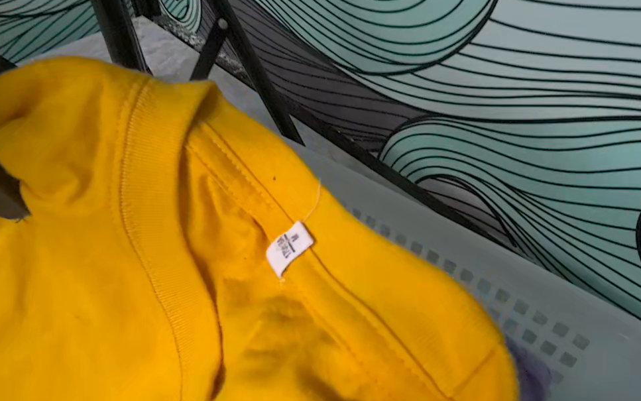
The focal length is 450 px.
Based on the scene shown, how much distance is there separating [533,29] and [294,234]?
0.837 ft

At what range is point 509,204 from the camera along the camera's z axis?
0.40 m

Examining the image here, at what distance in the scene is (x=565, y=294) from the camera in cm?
25.6

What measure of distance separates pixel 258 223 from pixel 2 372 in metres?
0.15

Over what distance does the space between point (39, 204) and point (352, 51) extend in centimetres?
32.5

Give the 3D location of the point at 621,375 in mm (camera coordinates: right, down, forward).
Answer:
(162, 89, 236)

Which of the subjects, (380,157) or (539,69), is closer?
(539,69)

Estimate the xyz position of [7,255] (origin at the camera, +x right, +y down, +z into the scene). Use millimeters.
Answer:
(-146, 25, 204)

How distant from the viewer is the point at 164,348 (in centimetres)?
17.6

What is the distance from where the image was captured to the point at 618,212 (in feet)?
1.10

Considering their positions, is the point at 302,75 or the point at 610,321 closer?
the point at 610,321

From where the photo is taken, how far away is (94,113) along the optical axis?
165 millimetres

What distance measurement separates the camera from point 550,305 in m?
0.26

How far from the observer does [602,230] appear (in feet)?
1.14

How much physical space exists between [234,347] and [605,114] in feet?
0.96

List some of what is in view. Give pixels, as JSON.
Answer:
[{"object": "lilac shirt", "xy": [529, 382]}]

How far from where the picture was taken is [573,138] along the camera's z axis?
1.092 ft
